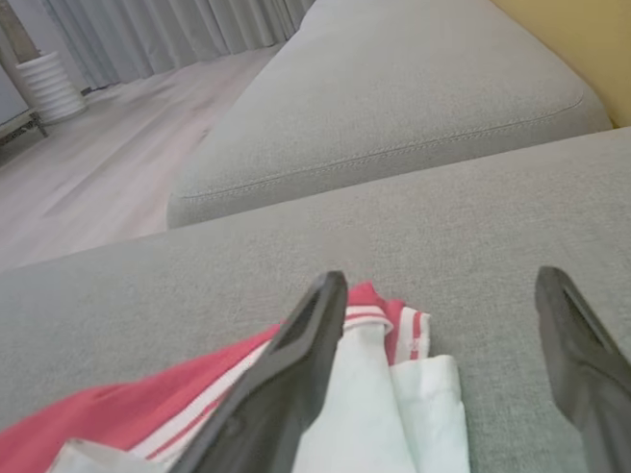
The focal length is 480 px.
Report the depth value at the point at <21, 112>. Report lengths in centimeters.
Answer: 287.9 centimeters
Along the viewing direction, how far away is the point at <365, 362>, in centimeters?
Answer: 18.4 centimeters
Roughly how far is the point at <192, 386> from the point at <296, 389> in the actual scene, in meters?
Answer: 0.139 meters
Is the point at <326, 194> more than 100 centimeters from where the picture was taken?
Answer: No
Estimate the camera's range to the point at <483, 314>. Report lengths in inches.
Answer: 8.1 inches
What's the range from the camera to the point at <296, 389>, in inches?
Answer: 3.2 inches
